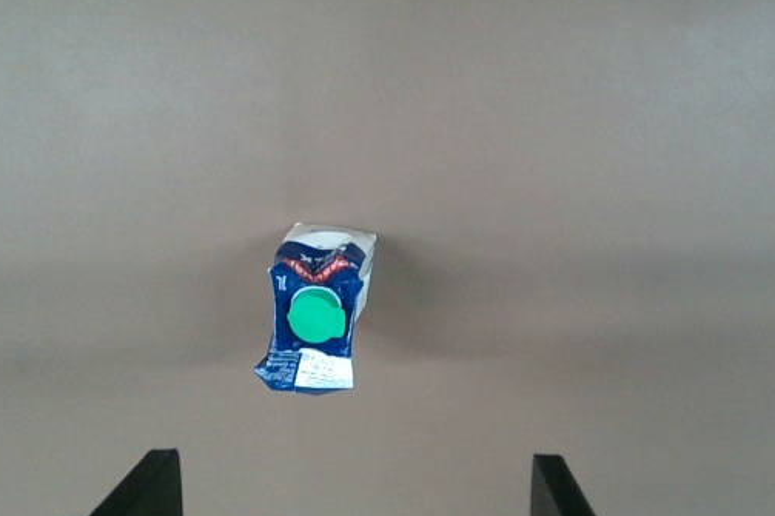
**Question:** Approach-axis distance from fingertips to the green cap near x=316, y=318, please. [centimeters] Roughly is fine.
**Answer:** 19

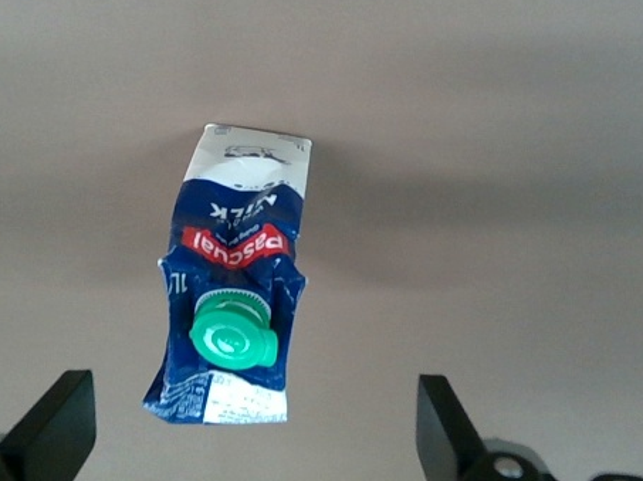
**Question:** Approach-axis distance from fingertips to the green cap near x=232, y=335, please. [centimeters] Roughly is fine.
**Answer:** 5

